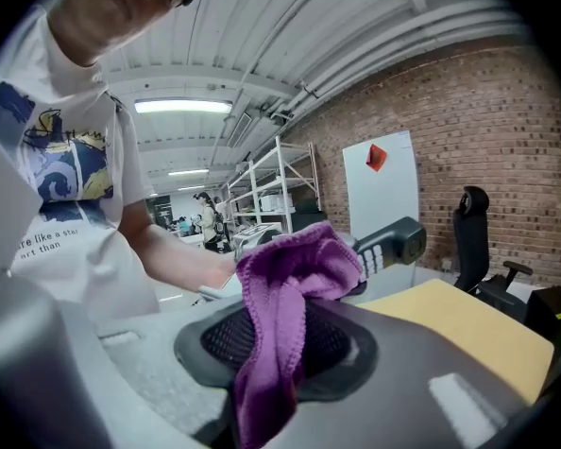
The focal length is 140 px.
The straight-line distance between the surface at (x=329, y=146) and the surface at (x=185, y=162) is 3.93 metres.
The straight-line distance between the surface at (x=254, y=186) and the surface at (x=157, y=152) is 2.63 metres.
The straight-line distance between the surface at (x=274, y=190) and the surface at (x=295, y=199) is 0.49 metres.
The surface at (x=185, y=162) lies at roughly 3.53 metres from the camera.
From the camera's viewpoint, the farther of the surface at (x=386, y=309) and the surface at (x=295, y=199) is the surface at (x=295, y=199).
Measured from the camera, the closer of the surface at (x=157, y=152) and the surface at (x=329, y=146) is the surface at (x=329, y=146).
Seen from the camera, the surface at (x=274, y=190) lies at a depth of 2.70 metres.
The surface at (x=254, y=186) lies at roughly 2.41 metres from the camera.
